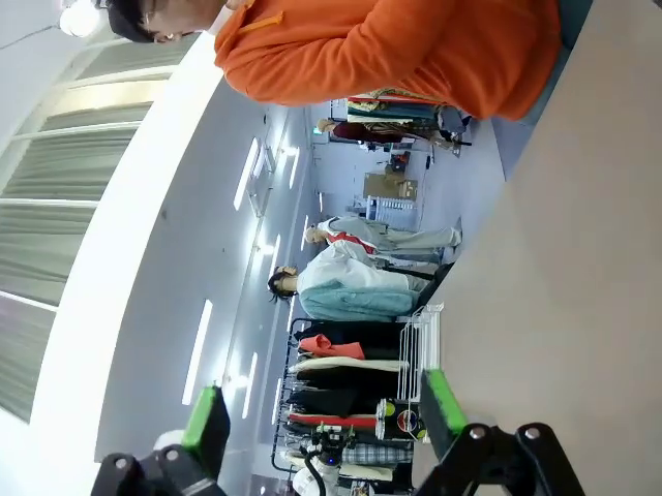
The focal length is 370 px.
740 millimeters: is the spot at [332, 43] farther than that from the camera? Return JSON.
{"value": false}
Does the camera see the spot at [536, 189] at a greater distance than the spot at [591, 222]? Return JSON.
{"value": true}
Out of the spot at [554, 471] and the spot at [534, 223], which is closer in? Return JSON.
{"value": "spot at [554, 471]"}
Camera distance of the spot at [623, 389]? In mm, please. Return JSON.
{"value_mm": 270}
What distance is the spot at [190, 14] from the camera at? In mm, please. Return JSON.
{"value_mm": 617}
